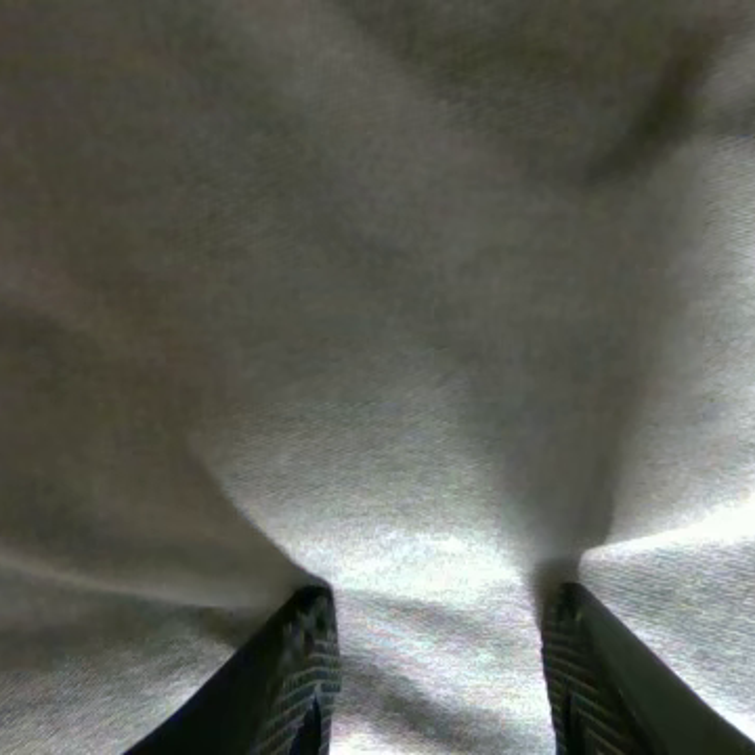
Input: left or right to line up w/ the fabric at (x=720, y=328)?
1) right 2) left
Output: 1) right
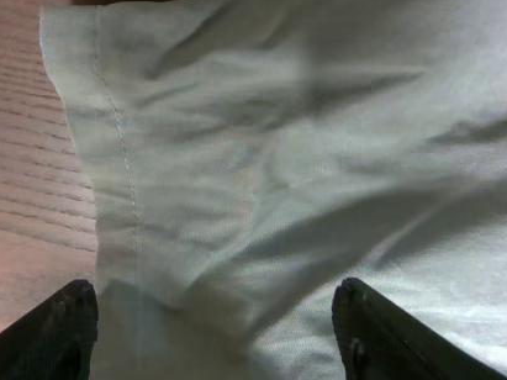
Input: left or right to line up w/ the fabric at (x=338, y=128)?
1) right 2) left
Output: 1) right
